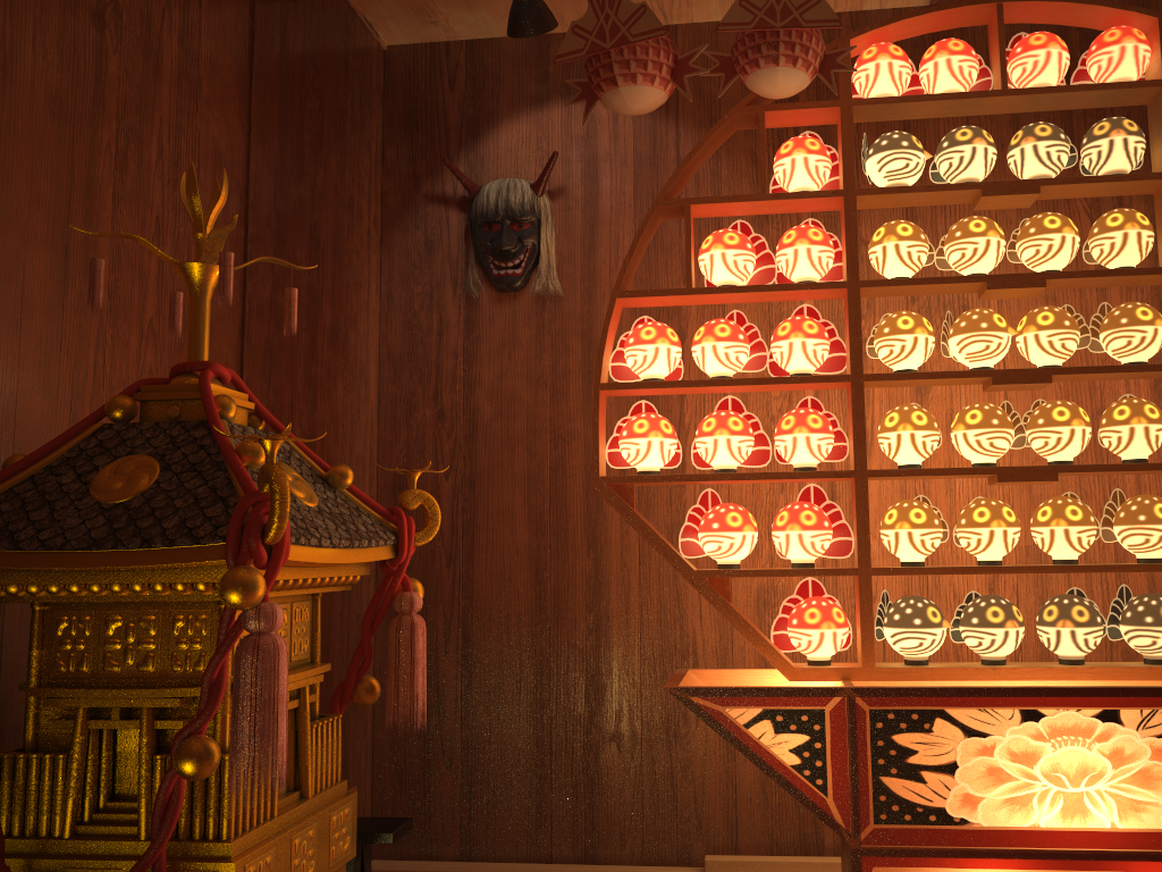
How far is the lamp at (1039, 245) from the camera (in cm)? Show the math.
Edge pixels: (1008, 242), (1080, 242)
True size ~ 16.8 cm
Size in the image = 1080 - 1008 = 72 px
Focal length ~ 1000 px
Depth = focal length * true size / size in the image = 1000 * 16.8 / 72 = 233.3 cm
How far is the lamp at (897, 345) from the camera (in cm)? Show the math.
Edge pixels: (866, 342), (935, 341)
True size ~ 16.2 cm
Size in the image = sqrt((935 - 866)**2 + (342 - 341)**2) = 69 px
Depth = focal length * true size / size in the image = 1000 * 16.2 / 69 = 234.8 cm
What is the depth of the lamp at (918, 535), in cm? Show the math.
Edge pixels: (890, 552), (937, 508)
True size ~ 14.8 cm
Size in the image = sqrt((937 - 890)**2 + (552 - 508)**2) = 64 px
Depth = focal length * true size / size in the image = 1000 * 14.8 / 64 = 231.2 cm
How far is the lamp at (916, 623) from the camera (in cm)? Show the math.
Edge pixels: (875, 625), (949, 625)
True size ~ 16.7 cm
Size in the image = 949 - 875 = 74 px
Depth = focal length * true size / size in the image = 1000 * 16.7 / 74 = 225.7 cm
